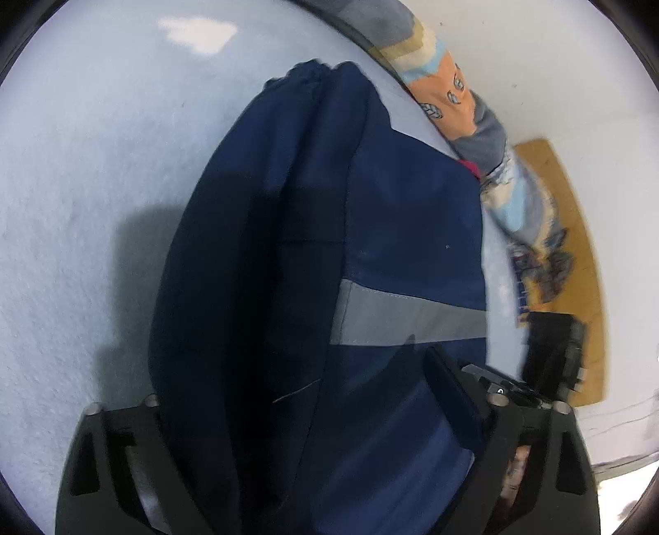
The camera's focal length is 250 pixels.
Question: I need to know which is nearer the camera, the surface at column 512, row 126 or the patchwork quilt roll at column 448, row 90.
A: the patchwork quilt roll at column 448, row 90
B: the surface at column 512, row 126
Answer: A: the patchwork quilt roll at column 448, row 90

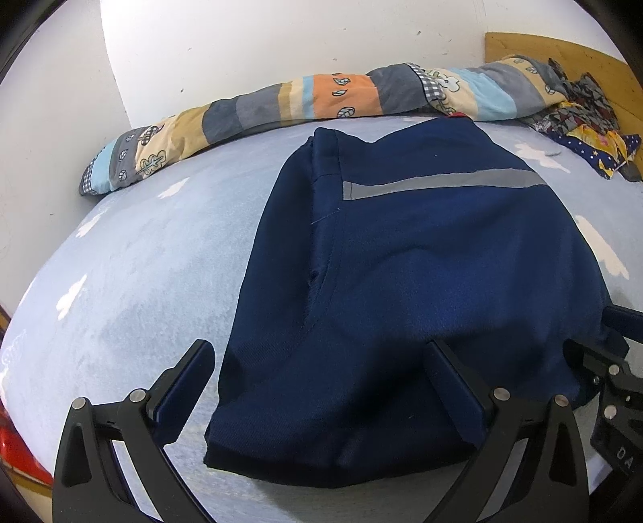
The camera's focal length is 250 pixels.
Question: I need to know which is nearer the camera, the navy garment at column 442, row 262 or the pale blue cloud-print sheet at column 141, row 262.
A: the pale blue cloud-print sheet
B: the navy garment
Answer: B: the navy garment

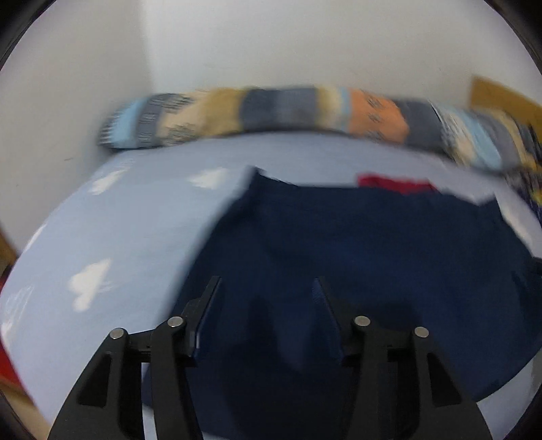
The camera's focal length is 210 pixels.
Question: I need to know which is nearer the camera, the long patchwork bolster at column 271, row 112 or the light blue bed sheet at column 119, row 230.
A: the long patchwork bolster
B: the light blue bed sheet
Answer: B: the light blue bed sheet

